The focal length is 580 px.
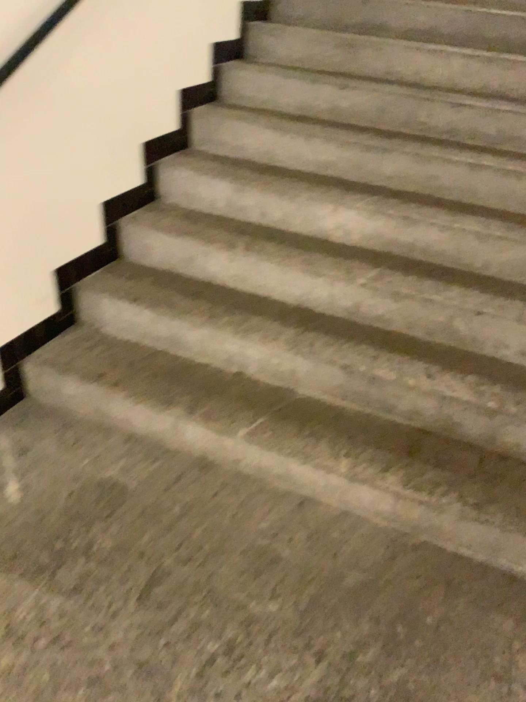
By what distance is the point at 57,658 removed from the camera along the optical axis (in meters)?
1.33

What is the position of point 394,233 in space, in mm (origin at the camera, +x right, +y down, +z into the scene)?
(504, -419, 2193)

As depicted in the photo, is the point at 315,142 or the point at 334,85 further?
the point at 334,85

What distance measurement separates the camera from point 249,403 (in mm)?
1925

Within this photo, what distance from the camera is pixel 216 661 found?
135cm

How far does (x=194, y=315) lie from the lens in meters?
2.08

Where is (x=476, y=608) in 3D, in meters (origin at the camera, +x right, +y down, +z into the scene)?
(0.57, 0.70, 1.53)

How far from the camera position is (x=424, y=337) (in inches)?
79.7

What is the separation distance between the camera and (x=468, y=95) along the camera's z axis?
257 cm

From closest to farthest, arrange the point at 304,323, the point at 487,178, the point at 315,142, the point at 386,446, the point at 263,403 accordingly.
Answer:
the point at 386,446
the point at 263,403
the point at 304,323
the point at 487,178
the point at 315,142

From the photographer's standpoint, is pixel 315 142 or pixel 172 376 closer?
pixel 172 376

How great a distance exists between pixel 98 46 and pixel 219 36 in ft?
3.44

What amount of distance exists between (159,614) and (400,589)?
639 mm

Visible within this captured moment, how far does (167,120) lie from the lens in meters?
2.48

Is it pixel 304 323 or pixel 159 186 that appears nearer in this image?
pixel 304 323

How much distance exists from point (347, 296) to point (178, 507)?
937 millimetres

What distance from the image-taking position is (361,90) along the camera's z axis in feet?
8.87

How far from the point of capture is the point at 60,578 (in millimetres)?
1498

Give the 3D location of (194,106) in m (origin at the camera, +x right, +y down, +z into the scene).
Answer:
(-0.31, -1.10, 2.68)

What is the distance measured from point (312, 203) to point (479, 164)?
2.31 ft

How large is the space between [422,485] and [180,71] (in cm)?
197

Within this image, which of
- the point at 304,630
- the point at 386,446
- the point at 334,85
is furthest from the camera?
the point at 334,85

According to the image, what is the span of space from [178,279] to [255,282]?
31 cm
